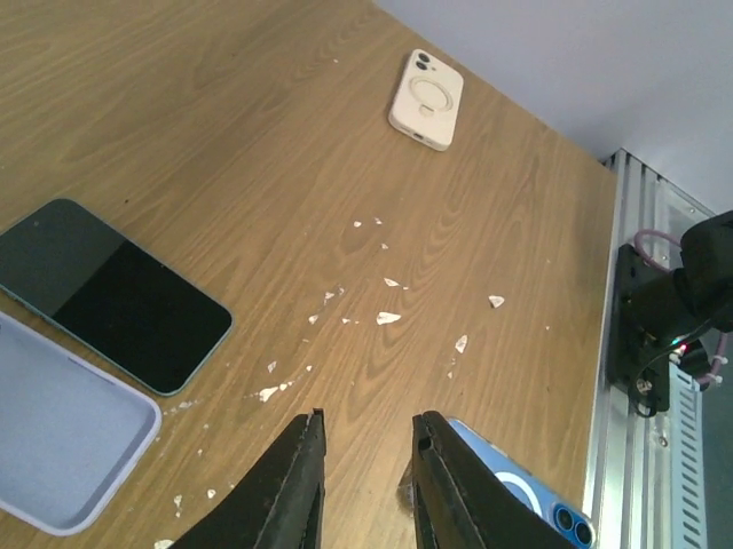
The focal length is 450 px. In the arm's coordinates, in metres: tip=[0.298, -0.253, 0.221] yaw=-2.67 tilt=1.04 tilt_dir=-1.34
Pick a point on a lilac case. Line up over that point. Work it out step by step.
Lilac case: pixel (77, 428)
Where the gripper would land: (235, 511)
Gap right in the image ≈ -0.092 m
Gap up in the image ≈ 0.039 m
Image right, in the arm's axes = (cos(yaw), sin(yaw)) = (cos(-2.67), sin(-2.67)) = (-0.891, -0.454)
Image up, in the arm's axes = (-sin(yaw), cos(yaw)) = (0.454, -0.891)
Move = gap right · image right + gap up · image up = -0.092 · (-0.891, -0.454) + 0.039 · (0.454, -0.891) = (0.100, 0.007) m
New position = tip + move = (0.298, -0.253) + (0.100, 0.007) = (0.398, -0.246) m
Distance to move = √(0.100² + 0.007²) = 0.100 m
Lined up already (within 0.02 m)? 0.100 ≥ 0.02, so no
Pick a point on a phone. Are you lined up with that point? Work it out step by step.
Phone: pixel (70, 268)
Where the gripper would land: (235, 511)
Gap right in the image ≈ -0.122 m
Gap up in the image ≈ 0.134 m
Image right, in the arm's axes = (cos(yaw), sin(yaw)) = (cos(-2.67), sin(-2.67)) = (-0.891, -0.454)
Image up, in the arm's axes = (-sin(yaw), cos(yaw)) = (0.454, -0.891)
Move = gap right · image right + gap up · image up = -0.122 · (-0.891, -0.454) + 0.134 · (0.454, -0.891) = (0.170, -0.064) m
New position = tip + move = (0.298, -0.253) + (0.170, -0.064) = (0.468, -0.317) m
Distance to move = √(0.170² + (-0.064)²) = 0.182 m
Lined up (within 0.02 m)? 0.182 ≥ 0.02, so no
